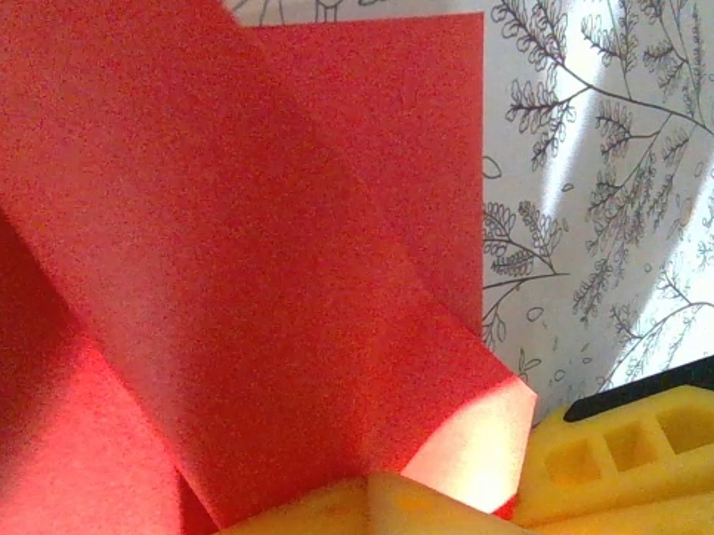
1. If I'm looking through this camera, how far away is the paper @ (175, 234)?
61 mm
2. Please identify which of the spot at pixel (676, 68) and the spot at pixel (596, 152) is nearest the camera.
the spot at pixel (596, 152)
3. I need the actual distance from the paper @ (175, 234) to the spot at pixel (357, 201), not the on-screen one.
26 mm
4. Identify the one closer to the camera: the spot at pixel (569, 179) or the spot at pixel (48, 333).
the spot at pixel (48, 333)
